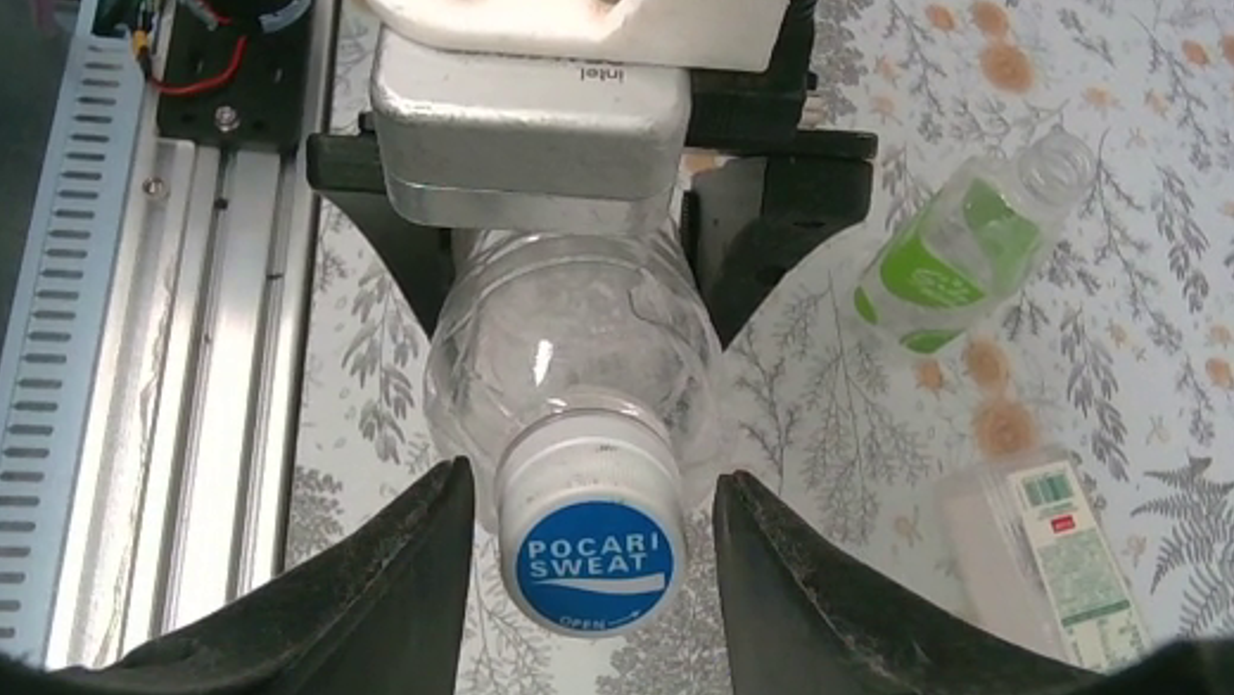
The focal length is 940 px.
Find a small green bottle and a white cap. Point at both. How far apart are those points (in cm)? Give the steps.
Small green bottle: at (969, 247), depth: about 42.3 cm
White cap: at (589, 480), depth: about 13.8 cm
Difference across the image: about 18.3 cm
Depth difference = 42.3 - 13.8 = 28.5 cm
Straight-line distance = sqrt(difference across the image^2 + depth difference^2) = sqrt(18.3^2 + 28.5^2) = 33.9 cm
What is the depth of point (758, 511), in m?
0.120
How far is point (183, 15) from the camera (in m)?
0.492
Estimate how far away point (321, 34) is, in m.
0.519
